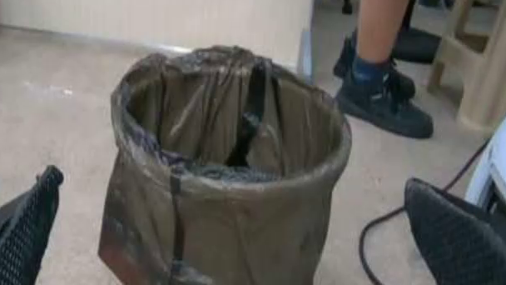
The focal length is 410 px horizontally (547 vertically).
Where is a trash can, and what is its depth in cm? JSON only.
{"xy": [234, 147], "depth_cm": 55.7}
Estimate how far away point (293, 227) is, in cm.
34.8
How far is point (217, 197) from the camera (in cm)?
31.9
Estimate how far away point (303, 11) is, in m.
1.364
